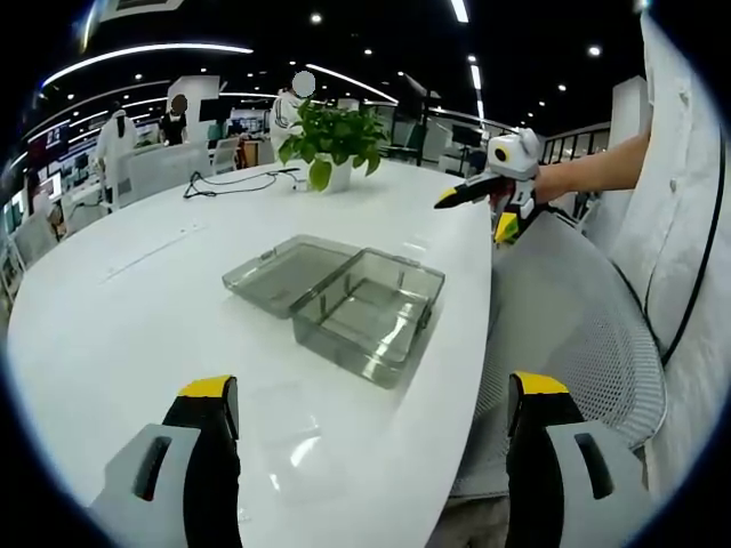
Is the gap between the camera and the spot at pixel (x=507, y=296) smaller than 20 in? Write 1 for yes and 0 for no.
1
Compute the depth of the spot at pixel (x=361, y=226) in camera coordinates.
approx. 20.6 in
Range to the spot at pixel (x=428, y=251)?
approx. 18.1 in
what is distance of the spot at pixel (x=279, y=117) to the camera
approx. 48.5 in
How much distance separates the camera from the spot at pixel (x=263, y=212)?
approx. 21.1 in
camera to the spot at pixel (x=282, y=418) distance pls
approx. 6.5 in
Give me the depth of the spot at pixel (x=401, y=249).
approx. 17.8 in
